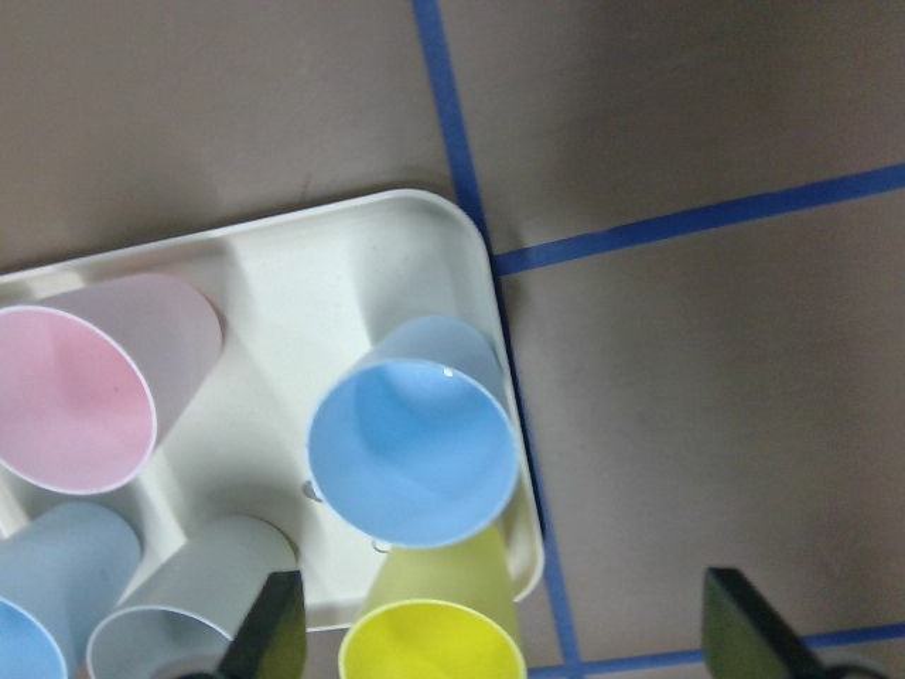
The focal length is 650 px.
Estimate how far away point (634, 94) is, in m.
0.264
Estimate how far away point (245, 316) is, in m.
0.309
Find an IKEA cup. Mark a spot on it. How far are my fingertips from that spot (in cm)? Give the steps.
Where the fingertips would meet: pixel (506, 577), depth: about 16.0 cm
IKEA cup: pixel (439, 618), depth: about 32.4 cm
Forward = object depth - fingertip depth = 32.4 - 16.0 = 16.4 cm
Right of the fingertips: about -2.1 cm
Down from the fingertips: about 8.0 cm
Distance = sqrt(forward^2 + right^2 + down^2) = sqrt(16.4^2 + (-2.1)^2 + 8.0^2) = 18.4 cm
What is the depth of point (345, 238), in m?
0.291
